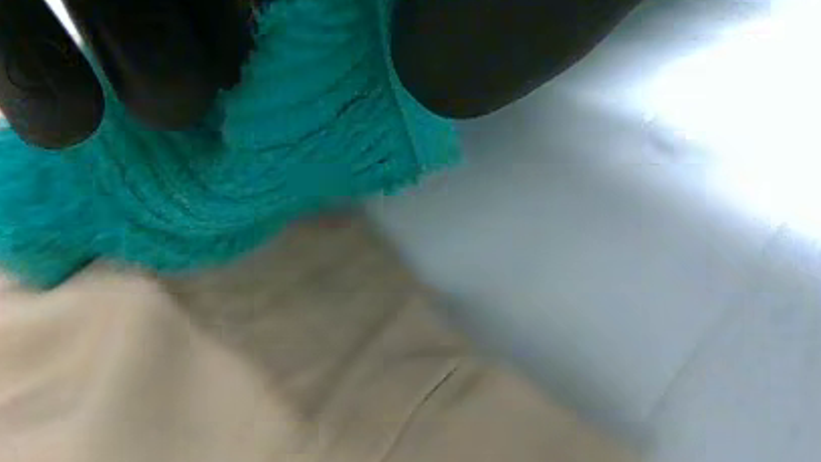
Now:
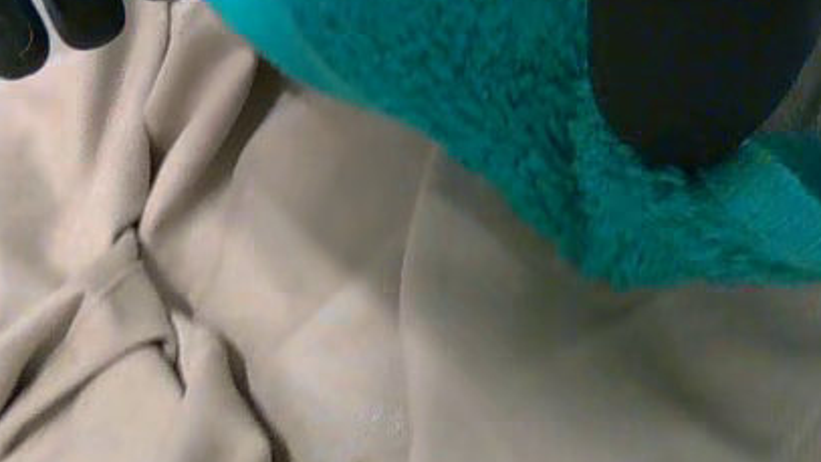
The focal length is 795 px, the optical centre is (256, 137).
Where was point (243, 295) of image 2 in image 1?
out of view
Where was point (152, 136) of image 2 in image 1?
out of view
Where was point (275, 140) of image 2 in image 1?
out of view
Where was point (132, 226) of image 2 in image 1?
out of view
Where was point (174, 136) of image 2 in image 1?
out of view
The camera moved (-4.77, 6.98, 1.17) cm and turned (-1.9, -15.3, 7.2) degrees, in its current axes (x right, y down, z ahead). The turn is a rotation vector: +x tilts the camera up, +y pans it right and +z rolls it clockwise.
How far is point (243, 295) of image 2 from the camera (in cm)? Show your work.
In image 1: out of view, so can't triangulate
Estimated depth ≈ 22.4 cm
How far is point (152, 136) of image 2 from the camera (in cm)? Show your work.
In image 1: out of view, so can't triangulate
Estimated depth ≈ 27.3 cm
